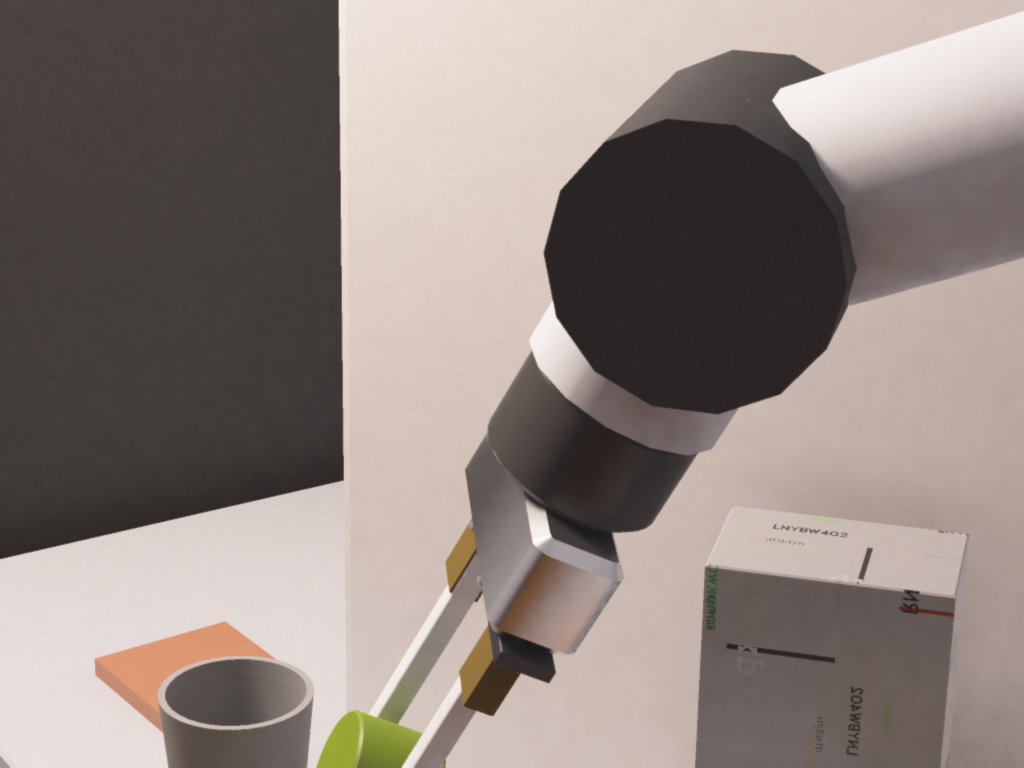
Depth check: which is nearer the camera, the surface at x=625, y=647 or the surface at x=588, y=237? Should be the surface at x=588, y=237.
What's the depth of the surface at x=299, y=632 in this frame? It's 1.252 m away.
need distance the surface at x=150, y=670 to the surface at x=588, y=237 Looks like 0.532 m.
Hey, which is nearer the camera, the surface at x=150, y=670 or the surface at x=225, y=397? Should be the surface at x=150, y=670.
How far off is the surface at x=677, y=655 from whoever took this picture? It's roughly 1.047 m from the lens.
Find the depth of the surface at x=581, y=767. Depth: 1.085 m.
